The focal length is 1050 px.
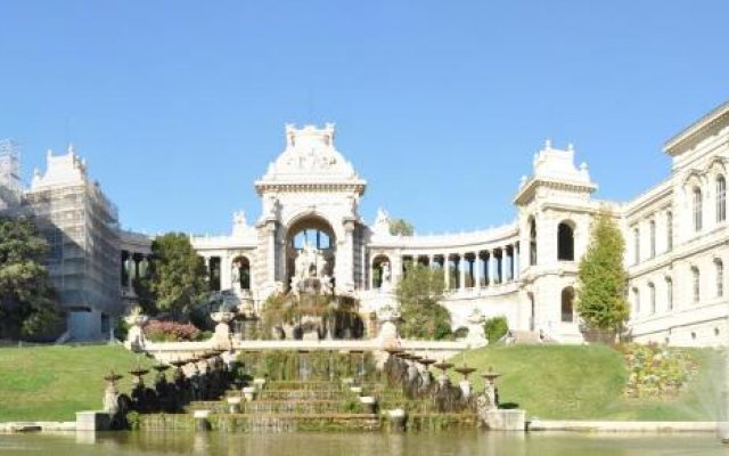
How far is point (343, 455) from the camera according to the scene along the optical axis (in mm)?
24641

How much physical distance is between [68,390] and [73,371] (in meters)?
3.89

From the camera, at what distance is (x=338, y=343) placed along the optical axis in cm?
6212

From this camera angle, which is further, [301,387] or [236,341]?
[236,341]

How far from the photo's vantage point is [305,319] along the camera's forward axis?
7019 cm

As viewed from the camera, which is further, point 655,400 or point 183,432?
point 655,400

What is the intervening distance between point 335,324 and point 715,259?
24.8 metres

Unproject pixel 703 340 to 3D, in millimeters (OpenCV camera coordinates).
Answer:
(21000, 6953, 65375)

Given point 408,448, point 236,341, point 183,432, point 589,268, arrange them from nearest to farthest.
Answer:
point 408,448 < point 183,432 < point 236,341 < point 589,268

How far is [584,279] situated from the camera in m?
76.2

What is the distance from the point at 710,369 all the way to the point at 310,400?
20557 mm

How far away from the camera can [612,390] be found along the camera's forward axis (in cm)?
4550

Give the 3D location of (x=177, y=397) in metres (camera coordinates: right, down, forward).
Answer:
(-7.54, 6.80, 42.44)

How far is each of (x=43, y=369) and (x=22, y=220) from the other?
3155 centimetres

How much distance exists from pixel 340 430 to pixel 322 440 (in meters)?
5.36

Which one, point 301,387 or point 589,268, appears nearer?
point 301,387

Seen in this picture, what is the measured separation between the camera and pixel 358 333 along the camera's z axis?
72125mm

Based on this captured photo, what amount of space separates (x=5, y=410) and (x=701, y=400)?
27.9 m

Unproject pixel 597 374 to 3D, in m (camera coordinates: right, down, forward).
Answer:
(10.59, 6.66, 47.97)

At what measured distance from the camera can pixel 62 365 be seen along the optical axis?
166 feet

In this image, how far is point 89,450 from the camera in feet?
86.6

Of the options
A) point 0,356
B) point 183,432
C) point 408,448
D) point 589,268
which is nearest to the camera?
point 408,448

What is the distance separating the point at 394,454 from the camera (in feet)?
82.4
